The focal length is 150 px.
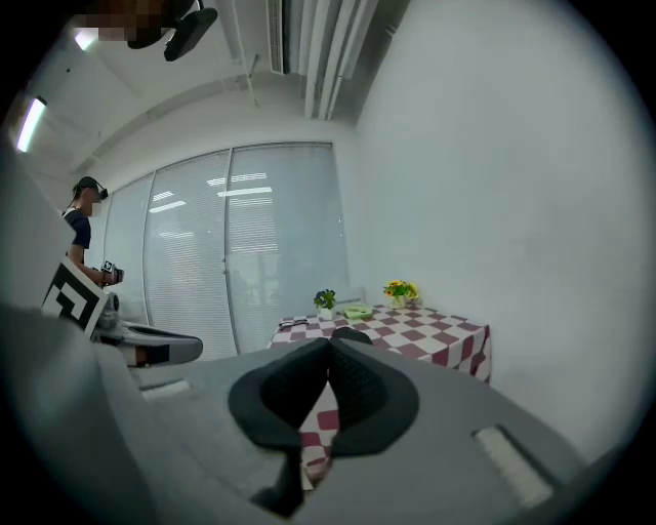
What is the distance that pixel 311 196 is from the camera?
134.3 cm

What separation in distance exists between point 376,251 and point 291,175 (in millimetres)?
1040

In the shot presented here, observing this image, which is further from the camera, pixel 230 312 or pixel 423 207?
pixel 230 312

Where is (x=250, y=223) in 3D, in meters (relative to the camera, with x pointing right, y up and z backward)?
(-0.698, 0.356, -1.254)

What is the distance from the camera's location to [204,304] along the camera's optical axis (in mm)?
1160

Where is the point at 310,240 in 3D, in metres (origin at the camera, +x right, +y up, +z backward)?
(-0.174, 0.200, -1.329)

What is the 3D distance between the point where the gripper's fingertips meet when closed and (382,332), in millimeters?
536

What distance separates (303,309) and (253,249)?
2.203ft

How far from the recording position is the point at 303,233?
1322 millimetres

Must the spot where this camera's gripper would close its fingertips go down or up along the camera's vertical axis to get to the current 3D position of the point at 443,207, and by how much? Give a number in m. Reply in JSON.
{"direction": "up", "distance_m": 0.311}

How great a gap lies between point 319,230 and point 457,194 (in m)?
1.044

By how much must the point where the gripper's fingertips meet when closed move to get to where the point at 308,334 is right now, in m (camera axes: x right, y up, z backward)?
(-0.084, -0.241, -0.497)

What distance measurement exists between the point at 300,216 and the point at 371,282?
84.4 centimetres

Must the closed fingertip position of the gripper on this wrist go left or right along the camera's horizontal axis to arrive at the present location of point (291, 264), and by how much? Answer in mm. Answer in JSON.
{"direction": "left", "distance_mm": 321}

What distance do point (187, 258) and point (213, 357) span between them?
968 millimetres

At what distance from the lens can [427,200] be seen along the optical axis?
0.682 m

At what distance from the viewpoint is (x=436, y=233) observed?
66.2 cm

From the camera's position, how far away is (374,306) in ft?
3.062

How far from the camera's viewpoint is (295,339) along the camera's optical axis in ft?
1.840

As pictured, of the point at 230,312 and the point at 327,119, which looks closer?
the point at 230,312

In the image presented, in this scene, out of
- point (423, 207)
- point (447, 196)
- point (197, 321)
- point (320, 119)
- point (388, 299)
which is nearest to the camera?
point (447, 196)

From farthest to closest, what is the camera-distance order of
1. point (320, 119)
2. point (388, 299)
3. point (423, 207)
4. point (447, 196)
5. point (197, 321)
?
point (320, 119), point (197, 321), point (388, 299), point (423, 207), point (447, 196)

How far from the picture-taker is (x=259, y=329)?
48.61 inches

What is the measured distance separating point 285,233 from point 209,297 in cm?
90.6

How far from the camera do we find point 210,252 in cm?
118.5

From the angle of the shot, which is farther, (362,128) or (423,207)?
(362,128)

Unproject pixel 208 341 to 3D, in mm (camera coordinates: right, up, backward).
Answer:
(-1143, -738, -1149)
